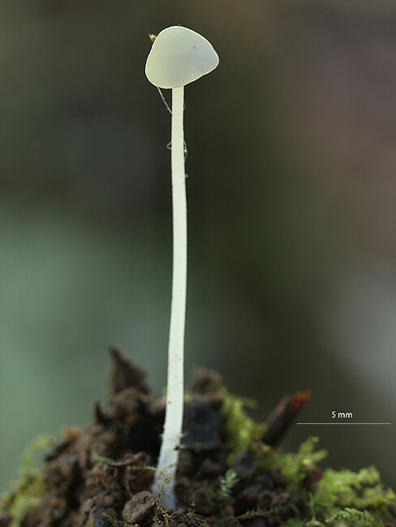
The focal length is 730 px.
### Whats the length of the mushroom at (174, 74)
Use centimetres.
about 2.6 cm

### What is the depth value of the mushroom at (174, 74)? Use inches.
about 1.5 in

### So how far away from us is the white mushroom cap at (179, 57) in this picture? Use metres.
about 0.038 m

